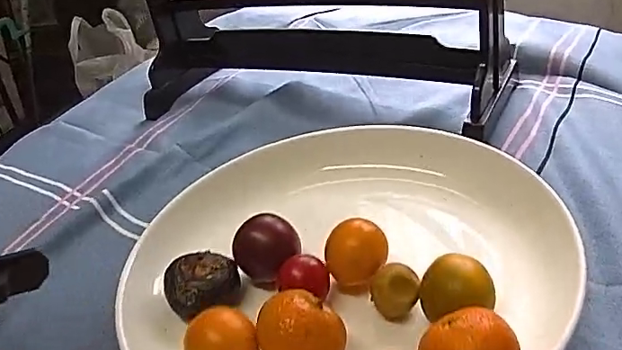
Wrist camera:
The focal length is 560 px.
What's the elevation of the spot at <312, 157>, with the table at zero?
1.9cm

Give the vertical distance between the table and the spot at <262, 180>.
1.6cm

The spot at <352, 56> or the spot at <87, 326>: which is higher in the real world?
The spot at <352, 56>

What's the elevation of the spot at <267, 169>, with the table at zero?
2.0cm

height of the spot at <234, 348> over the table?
3.2cm

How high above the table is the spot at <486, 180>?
1.9cm

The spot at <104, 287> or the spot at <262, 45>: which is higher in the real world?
The spot at <262, 45>

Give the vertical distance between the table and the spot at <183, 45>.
4.2cm

